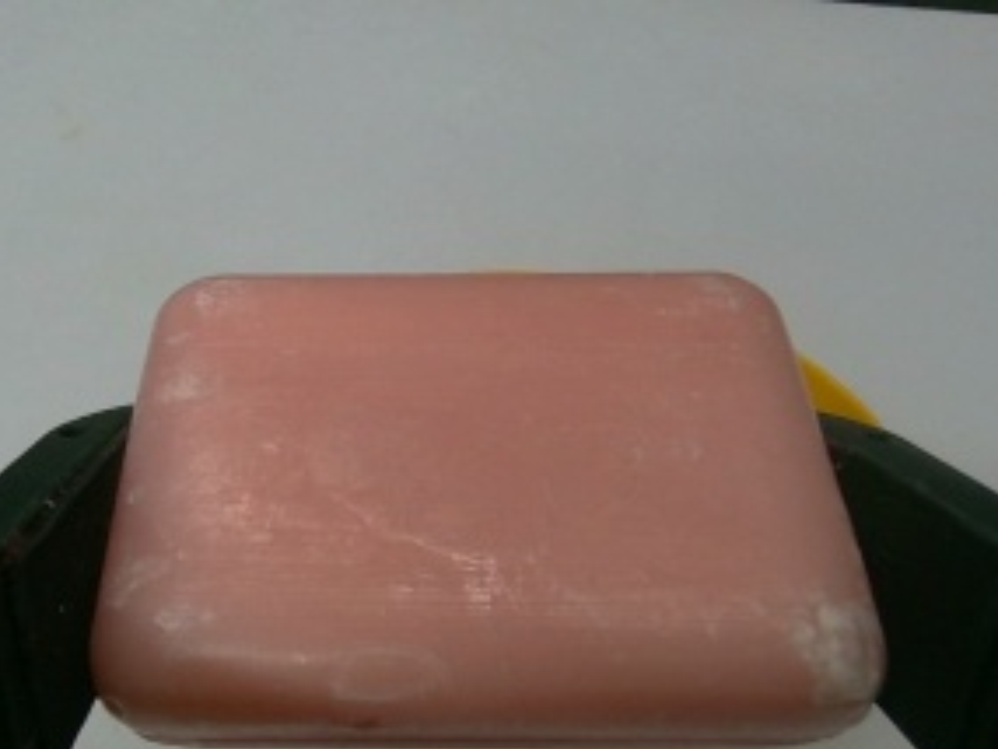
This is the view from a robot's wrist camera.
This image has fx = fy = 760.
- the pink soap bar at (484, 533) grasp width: 49 millimetres
